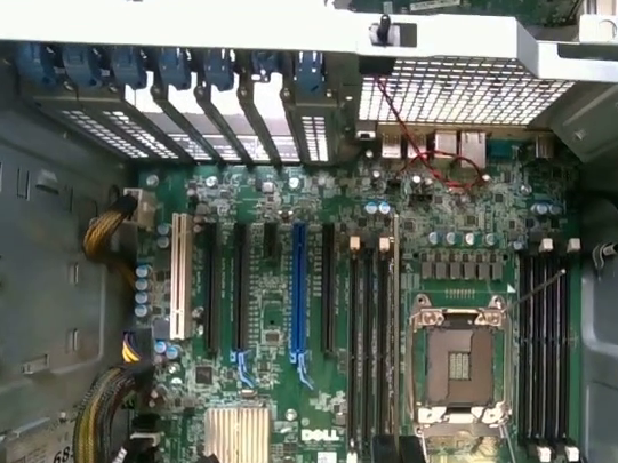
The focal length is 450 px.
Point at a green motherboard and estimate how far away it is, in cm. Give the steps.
Location: (329, 282)
Edges: (154, 355), (578, 321)
Span in the image = sqrt((578 - 154)^2 + (355 - 321)^2) = 425 px
True span: about 30.5 cm
Distance from the camera = focal length * true span / span in the image = 450 * 30.5 / 425 = 32.3 cm
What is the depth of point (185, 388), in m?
0.317
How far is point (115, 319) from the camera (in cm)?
30.1
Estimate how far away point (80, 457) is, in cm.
23.4
